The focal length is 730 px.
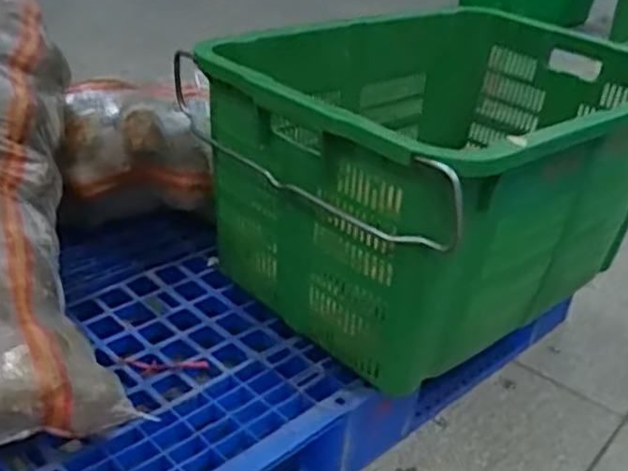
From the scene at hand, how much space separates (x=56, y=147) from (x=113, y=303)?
0.814 ft

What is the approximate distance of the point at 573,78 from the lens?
1303 mm

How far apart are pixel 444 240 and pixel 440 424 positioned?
0.457m

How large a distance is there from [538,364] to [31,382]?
88.9cm

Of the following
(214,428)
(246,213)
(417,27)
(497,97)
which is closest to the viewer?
(214,428)

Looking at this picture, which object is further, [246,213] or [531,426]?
[531,426]

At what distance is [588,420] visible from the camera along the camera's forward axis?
116.9 cm

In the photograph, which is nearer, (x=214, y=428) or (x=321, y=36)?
(x=214, y=428)

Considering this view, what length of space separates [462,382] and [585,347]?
0.937 ft

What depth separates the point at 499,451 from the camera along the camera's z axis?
1.082m

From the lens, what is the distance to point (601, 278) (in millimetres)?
1533

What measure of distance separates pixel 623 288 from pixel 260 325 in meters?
0.866

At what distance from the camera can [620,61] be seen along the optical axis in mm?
1242

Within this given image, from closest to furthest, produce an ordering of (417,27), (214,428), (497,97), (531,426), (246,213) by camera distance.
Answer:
1. (214,428)
2. (246,213)
3. (531,426)
4. (417,27)
5. (497,97)

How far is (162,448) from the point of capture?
853 mm

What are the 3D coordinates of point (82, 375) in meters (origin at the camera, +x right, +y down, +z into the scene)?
(-0.248, 0.150, 0.773)

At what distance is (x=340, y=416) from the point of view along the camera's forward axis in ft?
3.013

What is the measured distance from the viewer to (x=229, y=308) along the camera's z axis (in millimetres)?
1119

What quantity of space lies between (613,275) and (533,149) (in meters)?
0.927

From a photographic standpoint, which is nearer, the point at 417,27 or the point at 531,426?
the point at 531,426

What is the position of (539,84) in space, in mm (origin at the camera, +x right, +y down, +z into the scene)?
(413, -276, 1345)

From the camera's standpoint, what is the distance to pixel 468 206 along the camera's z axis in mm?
794

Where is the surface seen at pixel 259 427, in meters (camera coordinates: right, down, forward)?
(-0.068, 0.239, 0.896)
